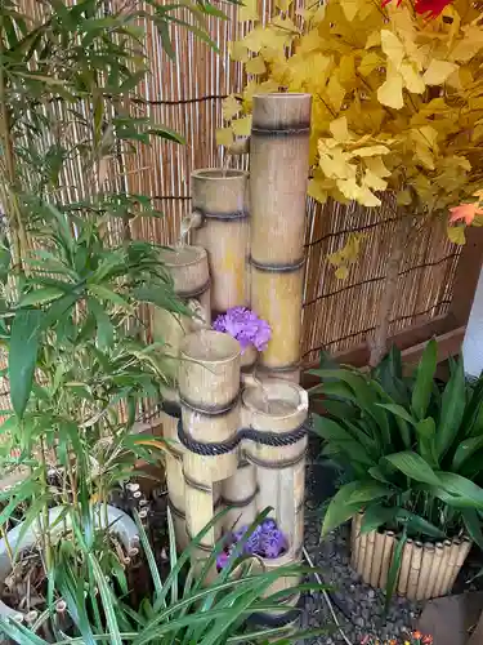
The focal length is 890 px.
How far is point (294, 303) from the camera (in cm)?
162.0
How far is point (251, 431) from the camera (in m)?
1.587
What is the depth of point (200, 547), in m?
1.662
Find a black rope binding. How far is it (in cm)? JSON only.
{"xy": [238, 437], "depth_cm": 158.8}
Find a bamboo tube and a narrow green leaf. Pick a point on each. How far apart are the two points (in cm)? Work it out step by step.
Bamboo tube: at (278, 218), depth ≈ 152.1 cm
Narrow green leaf: at (23, 356), depth ≈ 112.1 cm
Offset in the image plane ≈ 40.5 cm
Depth offset = 152.1 − 112.1 = 40.0 cm
Straight-line distance = √(offset in the image plane² + depth offset²) = √(40.5² + 40.0²) = 56.9 cm
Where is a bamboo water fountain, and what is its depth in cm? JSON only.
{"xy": [209, 373], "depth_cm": 145.5}
